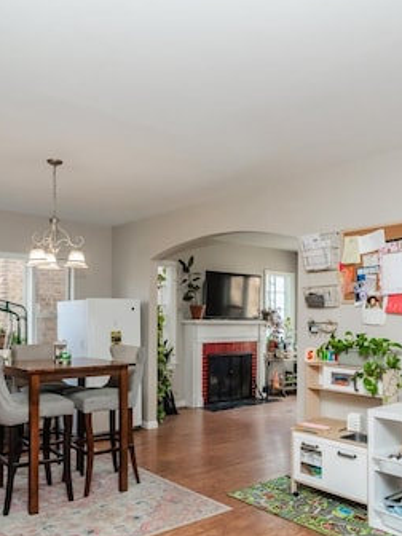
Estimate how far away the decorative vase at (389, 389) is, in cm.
352.5
